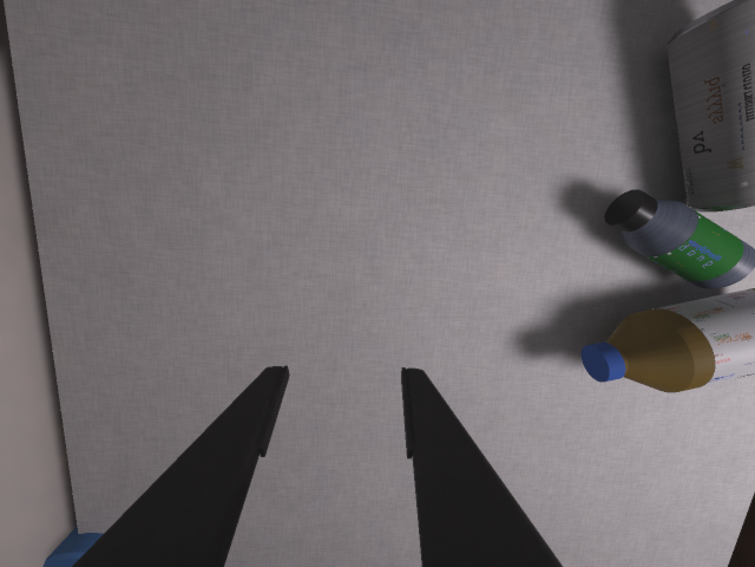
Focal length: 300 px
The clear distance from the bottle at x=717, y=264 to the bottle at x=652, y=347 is 0.8 cm.
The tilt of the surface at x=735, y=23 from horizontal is 39°.
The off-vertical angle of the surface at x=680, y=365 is 58°.
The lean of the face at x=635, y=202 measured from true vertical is 1°.
